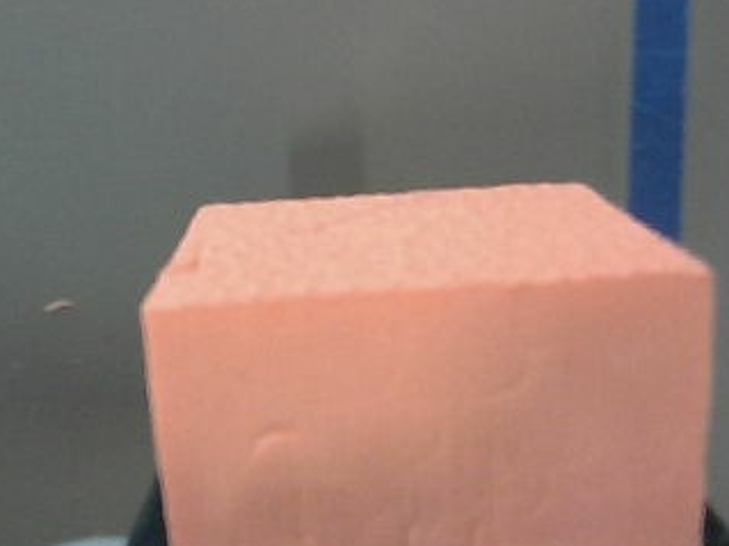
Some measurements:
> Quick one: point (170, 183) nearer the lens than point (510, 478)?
No
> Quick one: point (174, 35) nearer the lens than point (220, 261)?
No
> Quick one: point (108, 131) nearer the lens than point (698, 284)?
No
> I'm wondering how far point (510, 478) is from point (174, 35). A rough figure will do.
4 inches
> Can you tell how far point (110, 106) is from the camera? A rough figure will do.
8 inches
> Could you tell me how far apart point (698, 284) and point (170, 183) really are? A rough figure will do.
4 inches
